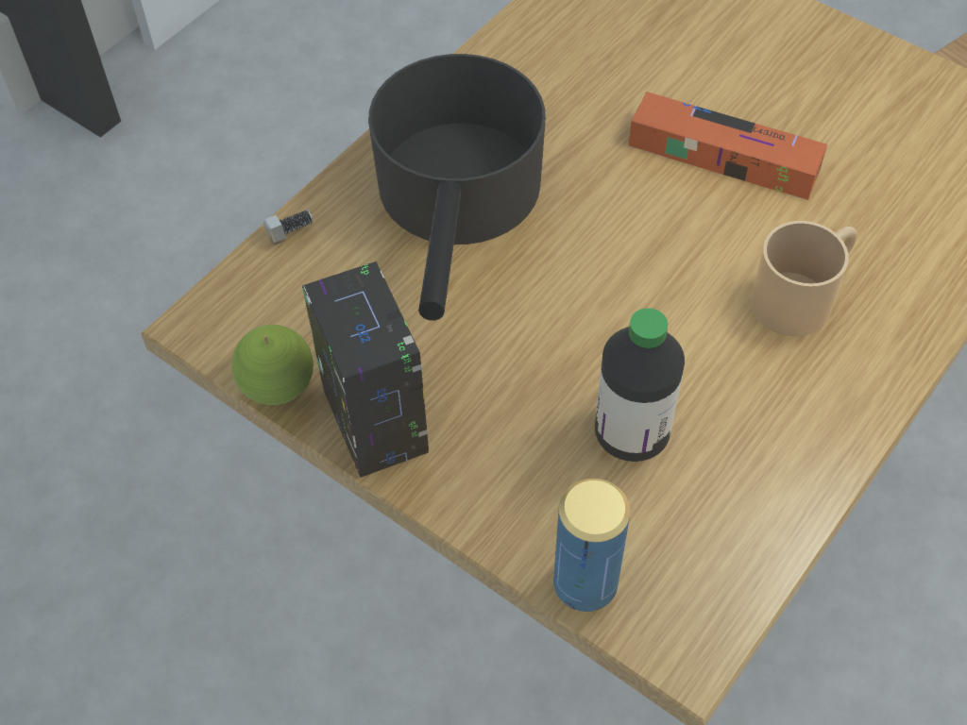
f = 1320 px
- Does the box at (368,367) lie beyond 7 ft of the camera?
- No.
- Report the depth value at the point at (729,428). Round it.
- About 4 ft.
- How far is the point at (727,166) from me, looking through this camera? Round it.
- About 4 ft.
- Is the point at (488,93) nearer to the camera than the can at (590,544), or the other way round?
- The can at (590,544).
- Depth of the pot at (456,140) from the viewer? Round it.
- About 4 ft.
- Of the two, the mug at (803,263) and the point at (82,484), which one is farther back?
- The point at (82,484).
